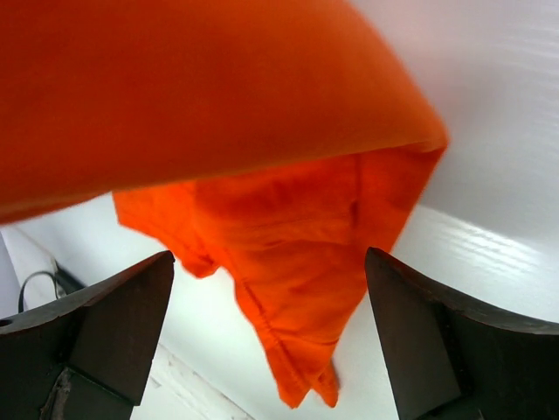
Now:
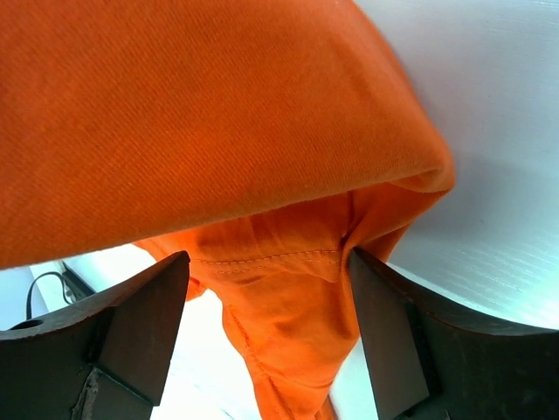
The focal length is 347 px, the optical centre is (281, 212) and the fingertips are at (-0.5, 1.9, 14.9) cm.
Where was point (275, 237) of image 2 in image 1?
[294, 204]
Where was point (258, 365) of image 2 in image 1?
[271, 331]
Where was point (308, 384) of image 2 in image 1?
[318, 341]
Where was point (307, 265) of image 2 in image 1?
[322, 230]
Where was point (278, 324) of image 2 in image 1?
[291, 287]
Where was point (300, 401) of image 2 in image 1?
[309, 361]
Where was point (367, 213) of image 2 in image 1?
[374, 182]
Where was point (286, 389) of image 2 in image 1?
[297, 351]
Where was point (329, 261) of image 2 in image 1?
[341, 225]
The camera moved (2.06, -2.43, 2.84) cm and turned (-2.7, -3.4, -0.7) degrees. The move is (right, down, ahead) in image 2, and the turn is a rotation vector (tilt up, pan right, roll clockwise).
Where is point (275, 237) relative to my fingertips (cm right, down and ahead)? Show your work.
Match in image 1: (294, 204)
Lens distortion: small
With the camera's turn undone = (294, 204) rotated by (2.7, 3.4, 0.7) degrees = (315, 188)
Shift in y = 188 - 237 = -49 px
Pixels from centre = 188 - 212 = -24 px
Depth = (focal length * move down - pixels from centre * move ahead) / shift = (347 * (-2.43) - (-24) * 2.84) / (-49) = (-843.21 - (-68.16)) / (-49) = -775.05 / (-49) = 15.8 cm
Right of the camera = (x - centre x) * depth / focal length = (275 - 281) * 15.8 / 347 = -0.3 cm
Down from the camera = (y - centre y) * depth / focal length = (237 - 212) * 15.8 / 347 = 1.1 cm
From the fingertips = (right, down, depth) - fingertips = (-0.3, 1.1, 15.8) - (-0.5, 1.9, 14.9) = (0.2, -0.8, 0.9) cm
Would the fingertips close on that exact spot? maybe
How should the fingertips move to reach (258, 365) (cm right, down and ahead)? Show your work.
Match in image 1: (271, 331)
Lens distortion: small
With the camera's turn undone = (271, 331) rotated by (2.7, 3.4, 0.7) degrees = (290, 313)
Shift in y = 313 - 365 = -52 px
Pixels from centre = 313 - 212 = 101 px
Depth = (focal length * move down - pixels from centre * move ahead) / shift = (347 * (-2.43) - 101 * 2.84) / (-52) = (-843.21 - 286.84) / (-52) = -1130.05 / (-52) = 21.7 cm
Right of the camera = (x - centre x) * depth / focal length = (258 - 281) * 21.7 / 347 = -1.4 cm
Down from the camera = (y - centre y) * depth / focal length = (365 - 212) * 21.7 / 347 = 9.6 cm
From the fingertips = (right, down, depth) - fingertips = (-1.4, 9.6, 21.7) - (-0.5, 1.9, 14.9) = (-0.9, 7.7, 6.8) cm
Would the fingertips close on that exact spot? no
